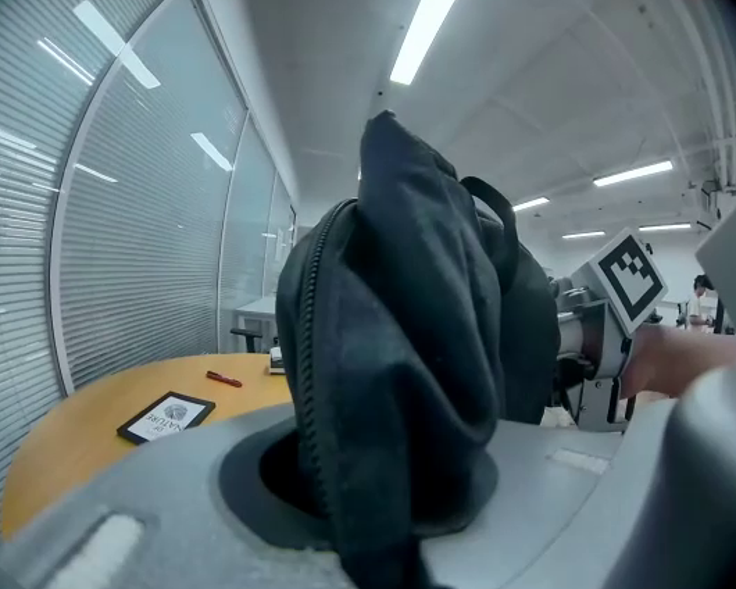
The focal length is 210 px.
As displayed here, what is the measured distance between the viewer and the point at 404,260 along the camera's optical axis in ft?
0.272

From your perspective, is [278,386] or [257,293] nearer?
[278,386]

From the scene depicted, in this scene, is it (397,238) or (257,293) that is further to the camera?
(257,293)

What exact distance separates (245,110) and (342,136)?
2.043m

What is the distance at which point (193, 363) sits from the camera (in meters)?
0.614

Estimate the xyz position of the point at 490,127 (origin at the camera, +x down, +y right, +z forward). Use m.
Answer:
(-2.636, 2.008, 2.589)

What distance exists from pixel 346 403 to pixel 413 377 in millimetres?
23

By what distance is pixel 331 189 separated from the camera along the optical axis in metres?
4.138

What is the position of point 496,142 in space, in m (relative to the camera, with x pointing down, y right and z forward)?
(-2.552, 2.225, 2.839)

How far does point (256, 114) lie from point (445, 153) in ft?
10.418

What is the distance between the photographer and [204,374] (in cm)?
56.4

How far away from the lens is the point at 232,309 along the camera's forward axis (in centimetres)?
157.3

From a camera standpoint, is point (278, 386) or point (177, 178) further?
point (177, 178)

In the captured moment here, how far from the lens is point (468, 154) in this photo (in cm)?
320.5

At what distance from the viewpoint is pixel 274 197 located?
2.482m

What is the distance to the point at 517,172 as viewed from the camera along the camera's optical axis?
3.330m

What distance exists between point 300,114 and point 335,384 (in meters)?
3.522

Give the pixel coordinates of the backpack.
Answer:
(414,360)
